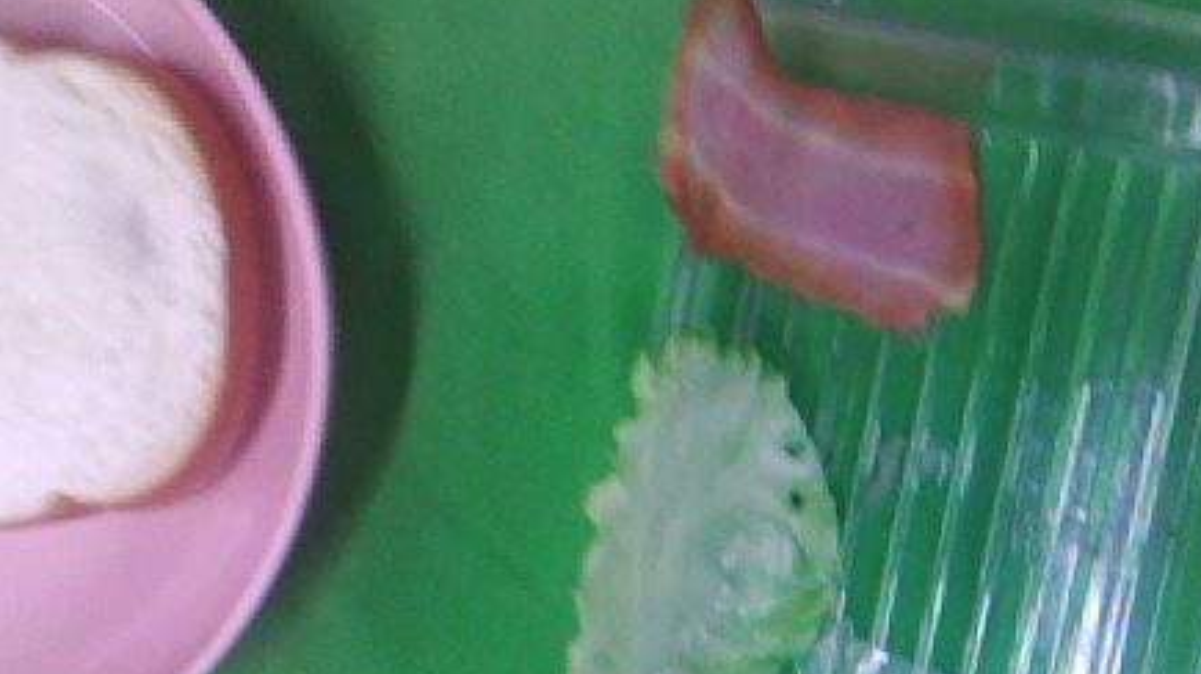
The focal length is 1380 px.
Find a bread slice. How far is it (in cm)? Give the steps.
Pixel: (70, 302)
Endpoints: (75, 53), (75, 509)
Span in pixels = 509 − 53 = 456 px
Physical span ≈ 8.9 cm
Distance = focal length × physical span / span in pixels = 1380 × 8.9 / 456 = 26.9 cm
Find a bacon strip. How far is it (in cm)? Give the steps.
Pixel: (837, 194)
Endpoints: (751, 268), (867, 96)
Span in pixels = √((867 − 751)² + (268 − 96)²) = 207 px
Physical span ≈ 4.6 cm
Distance = focal length × physical span / span in pixels = 1380 × 4.6 / 207 = 30.7 cm
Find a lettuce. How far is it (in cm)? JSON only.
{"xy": [710, 586], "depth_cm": 30.2}
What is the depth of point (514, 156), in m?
0.30
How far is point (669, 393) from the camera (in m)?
0.25
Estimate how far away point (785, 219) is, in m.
0.30
